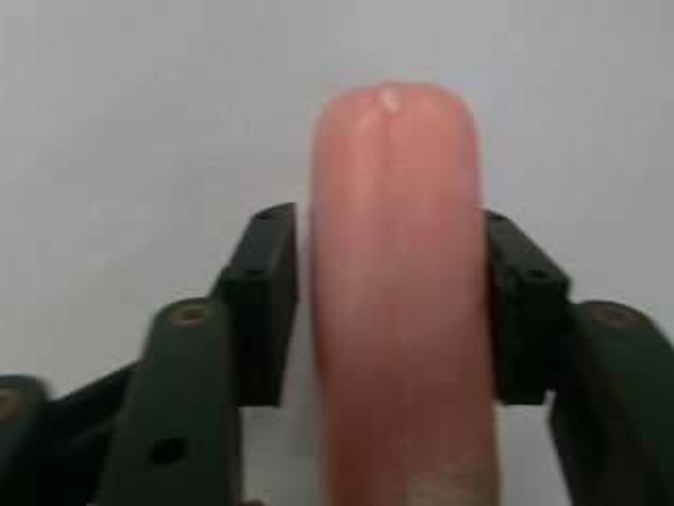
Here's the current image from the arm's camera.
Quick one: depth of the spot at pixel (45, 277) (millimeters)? 121 mm.
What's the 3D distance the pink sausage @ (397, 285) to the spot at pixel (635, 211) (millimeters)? 99 mm.
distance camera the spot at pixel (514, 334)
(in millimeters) 78 mm.
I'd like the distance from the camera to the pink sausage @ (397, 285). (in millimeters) 78 mm.
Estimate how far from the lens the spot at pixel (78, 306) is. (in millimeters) 121 mm.
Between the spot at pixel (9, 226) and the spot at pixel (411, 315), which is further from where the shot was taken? The spot at pixel (9, 226).
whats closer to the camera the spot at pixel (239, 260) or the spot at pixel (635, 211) The spot at pixel (239, 260).
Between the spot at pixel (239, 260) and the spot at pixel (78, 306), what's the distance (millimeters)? 64 mm.
